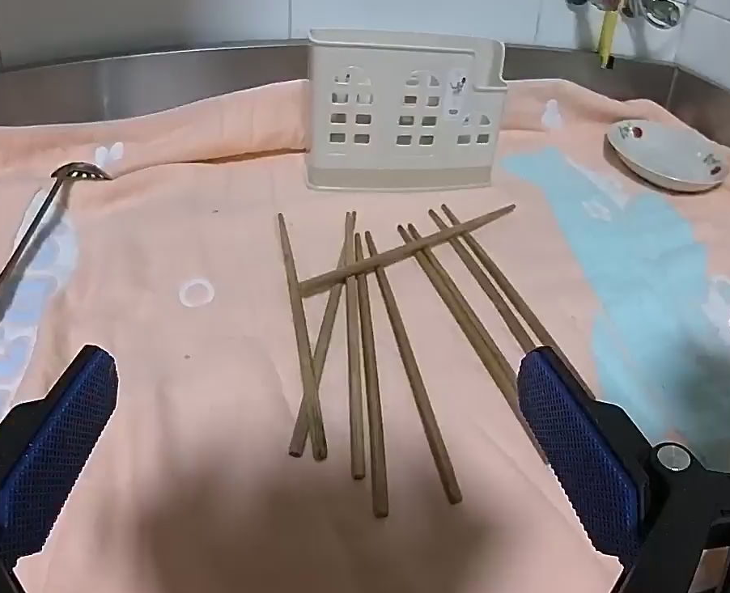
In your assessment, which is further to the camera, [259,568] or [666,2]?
[666,2]

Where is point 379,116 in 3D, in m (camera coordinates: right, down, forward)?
(0.015, -0.158, 0.422)

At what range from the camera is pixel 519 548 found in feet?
0.72

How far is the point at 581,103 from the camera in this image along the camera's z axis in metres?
0.60

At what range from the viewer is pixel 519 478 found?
0.25m

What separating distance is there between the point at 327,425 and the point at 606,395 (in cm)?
18.0

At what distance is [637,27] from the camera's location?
60.0 cm

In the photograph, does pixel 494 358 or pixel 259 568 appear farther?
pixel 494 358

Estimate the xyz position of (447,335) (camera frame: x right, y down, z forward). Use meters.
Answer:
(0.055, 0.027, 0.331)

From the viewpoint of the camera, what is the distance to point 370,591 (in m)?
0.20

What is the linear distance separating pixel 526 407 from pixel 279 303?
247 mm

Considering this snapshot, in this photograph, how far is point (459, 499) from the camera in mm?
239

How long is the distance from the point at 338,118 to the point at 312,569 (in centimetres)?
35.6

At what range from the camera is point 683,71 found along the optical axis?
2.086 ft

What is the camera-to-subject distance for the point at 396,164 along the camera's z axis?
45.5cm

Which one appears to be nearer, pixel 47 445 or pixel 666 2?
pixel 47 445

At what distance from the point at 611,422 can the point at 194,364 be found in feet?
0.83

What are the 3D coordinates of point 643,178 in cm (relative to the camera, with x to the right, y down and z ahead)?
(35.2, -13.1, 54.2)

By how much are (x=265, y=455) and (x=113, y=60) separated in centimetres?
40.7

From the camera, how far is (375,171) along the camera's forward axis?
458mm

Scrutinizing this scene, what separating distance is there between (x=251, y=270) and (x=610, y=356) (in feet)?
0.88

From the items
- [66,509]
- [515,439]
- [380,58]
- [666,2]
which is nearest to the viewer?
[66,509]

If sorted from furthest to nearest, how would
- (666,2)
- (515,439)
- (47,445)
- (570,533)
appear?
(666,2) → (515,439) → (570,533) → (47,445)
